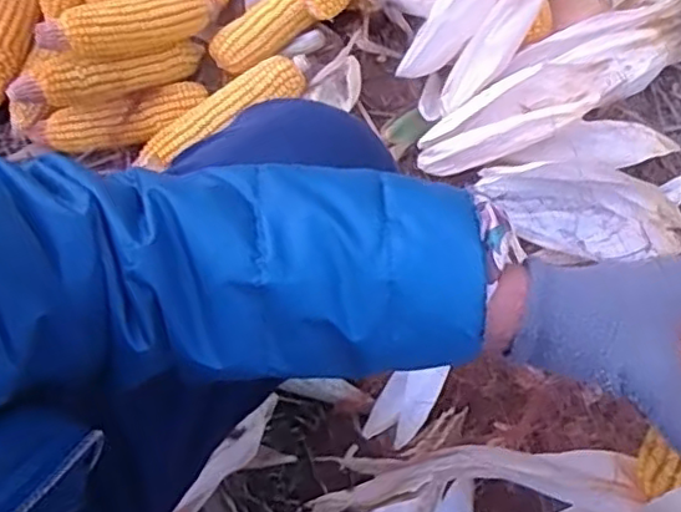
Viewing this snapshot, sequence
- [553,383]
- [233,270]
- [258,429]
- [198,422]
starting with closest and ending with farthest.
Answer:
[233,270]
[198,422]
[553,383]
[258,429]

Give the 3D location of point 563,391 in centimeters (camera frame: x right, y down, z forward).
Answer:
(20.6, 12.5, 64.9)

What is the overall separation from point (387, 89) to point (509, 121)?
17.9cm

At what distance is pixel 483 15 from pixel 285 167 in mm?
454

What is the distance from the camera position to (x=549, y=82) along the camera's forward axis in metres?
0.686

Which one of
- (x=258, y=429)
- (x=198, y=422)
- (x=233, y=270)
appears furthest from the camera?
(x=258, y=429)

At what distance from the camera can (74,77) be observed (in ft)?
2.558

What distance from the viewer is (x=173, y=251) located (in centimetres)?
29.8

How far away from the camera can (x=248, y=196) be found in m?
0.329

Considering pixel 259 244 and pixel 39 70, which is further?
pixel 39 70

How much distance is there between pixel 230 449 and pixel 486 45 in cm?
47.9

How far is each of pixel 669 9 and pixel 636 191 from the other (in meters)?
0.190

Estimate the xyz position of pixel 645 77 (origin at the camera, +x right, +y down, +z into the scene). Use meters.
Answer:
(0.325, -0.189, 0.721)

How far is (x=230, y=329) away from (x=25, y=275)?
8.1 centimetres

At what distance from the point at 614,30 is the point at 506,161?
17.8 centimetres

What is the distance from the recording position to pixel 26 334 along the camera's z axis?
0.891 ft

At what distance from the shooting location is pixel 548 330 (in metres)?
0.312

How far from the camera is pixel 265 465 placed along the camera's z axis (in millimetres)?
720

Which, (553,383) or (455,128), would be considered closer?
(553,383)

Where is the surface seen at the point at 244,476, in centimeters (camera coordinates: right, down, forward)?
(-9.3, 21.8, 73.3)

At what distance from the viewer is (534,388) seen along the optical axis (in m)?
0.658

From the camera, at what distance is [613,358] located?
300 millimetres
